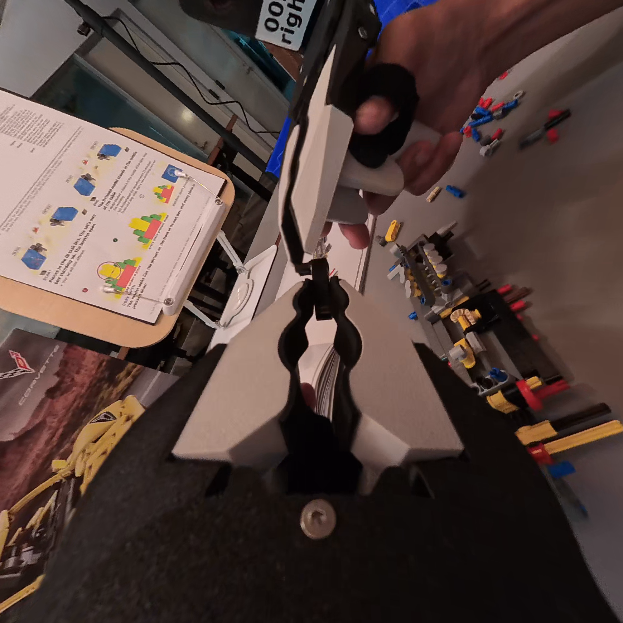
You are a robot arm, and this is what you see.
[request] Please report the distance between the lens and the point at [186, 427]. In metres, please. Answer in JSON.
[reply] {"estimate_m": 0.070}
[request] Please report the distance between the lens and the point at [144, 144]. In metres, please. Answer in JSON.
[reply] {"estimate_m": 0.512}
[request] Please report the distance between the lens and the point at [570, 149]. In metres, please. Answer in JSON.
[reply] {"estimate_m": 0.201}
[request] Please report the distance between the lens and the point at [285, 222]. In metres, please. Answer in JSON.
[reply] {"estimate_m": 0.153}
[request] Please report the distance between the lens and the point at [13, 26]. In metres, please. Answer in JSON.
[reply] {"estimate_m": 3.169}
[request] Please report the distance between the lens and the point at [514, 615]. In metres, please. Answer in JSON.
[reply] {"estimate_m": 0.038}
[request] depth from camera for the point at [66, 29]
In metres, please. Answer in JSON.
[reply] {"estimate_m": 3.446}
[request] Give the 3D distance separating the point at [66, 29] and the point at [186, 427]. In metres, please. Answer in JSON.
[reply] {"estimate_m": 5.378}
